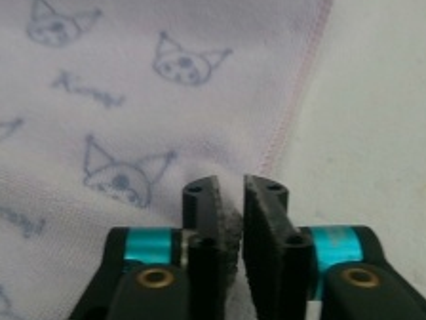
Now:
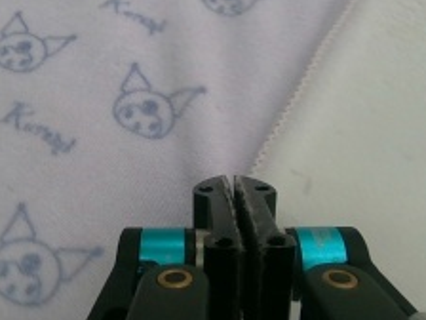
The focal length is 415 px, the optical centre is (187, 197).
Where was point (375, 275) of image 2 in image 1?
on the gripper
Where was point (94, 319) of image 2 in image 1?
on the gripper
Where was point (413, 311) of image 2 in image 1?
on the gripper
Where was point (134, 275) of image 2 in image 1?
on the gripper
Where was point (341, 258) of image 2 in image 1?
on the gripper
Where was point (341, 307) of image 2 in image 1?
on the gripper
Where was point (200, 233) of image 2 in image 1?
on the gripper
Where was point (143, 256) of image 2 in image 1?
on the gripper
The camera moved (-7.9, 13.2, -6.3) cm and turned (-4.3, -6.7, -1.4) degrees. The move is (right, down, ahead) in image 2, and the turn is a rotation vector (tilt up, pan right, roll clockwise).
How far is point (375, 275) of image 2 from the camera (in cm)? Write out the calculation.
Same point in image 1: it moves with the camera, so can't triangulate
Depth ≈ 7.4 cm
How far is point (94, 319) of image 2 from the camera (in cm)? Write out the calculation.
Same point in image 1: it moves with the camera, so can't triangulate
Depth ≈ 6.7 cm
